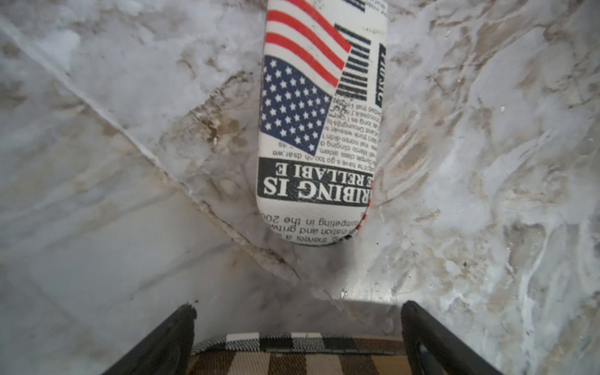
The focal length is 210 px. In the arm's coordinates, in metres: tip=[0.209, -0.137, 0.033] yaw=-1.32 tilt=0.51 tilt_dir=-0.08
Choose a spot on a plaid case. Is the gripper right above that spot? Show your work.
Plaid case: at (242, 353)
Going straight down, the gripper lands at: (289, 290)
Gap right in the image ≈ -0.025 m
Gap up in the image ≈ -0.024 m
Image right, in the arm's axes = (cos(yaw), sin(yaw)) = (cos(-1.32), sin(-1.32)) = (0.248, -0.969)
Image up, in the arm's axes = (-sin(yaw), cos(yaw)) = (0.969, 0.248)
Move = gap right × image right + gap up × image up = -0.025 × (0.248, -0.969) + (-0.024) × (0.969, 0.248) = (-0.029, 0.018) m
Target = tip + move = (0.209, -0.137) + (-0.029, 0.018) = (0.180, -0.119) m
Length of the move = √((-0.029)² + 0.018²) = 0.034 m
Lined up (within 0.02 m)? 0.034 ≥ 0.02, so no
